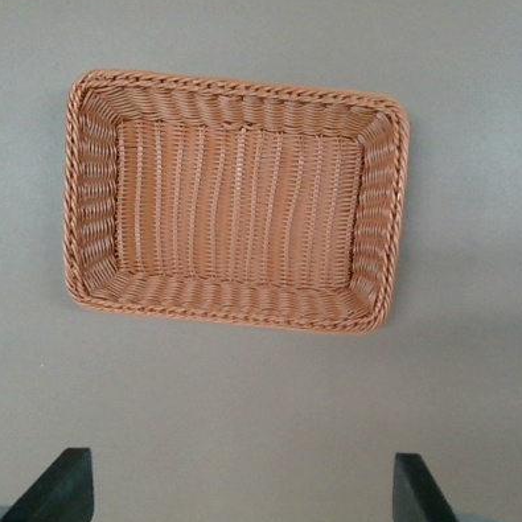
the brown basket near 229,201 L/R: Left
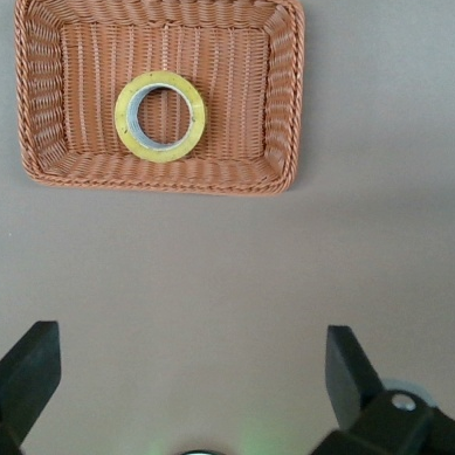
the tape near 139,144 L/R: Left
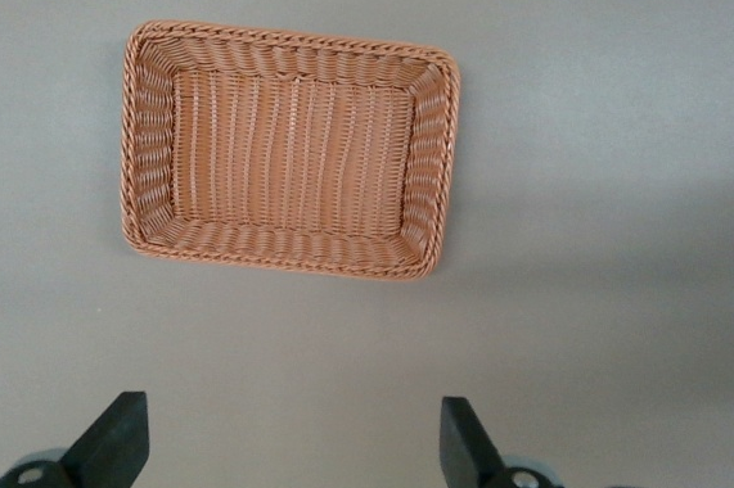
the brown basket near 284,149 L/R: Left
